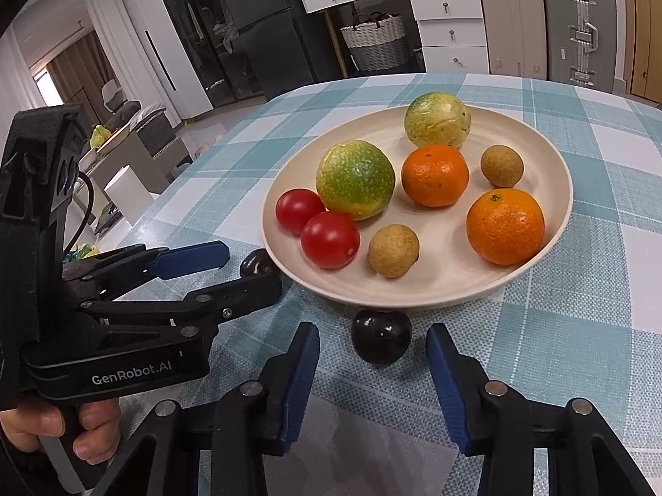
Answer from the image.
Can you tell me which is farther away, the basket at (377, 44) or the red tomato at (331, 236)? The basket.
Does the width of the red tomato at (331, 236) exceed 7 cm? No.
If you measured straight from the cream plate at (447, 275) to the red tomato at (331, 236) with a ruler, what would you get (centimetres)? 6.4 cm.
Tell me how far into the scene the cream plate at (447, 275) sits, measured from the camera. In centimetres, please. 15.0 cm.
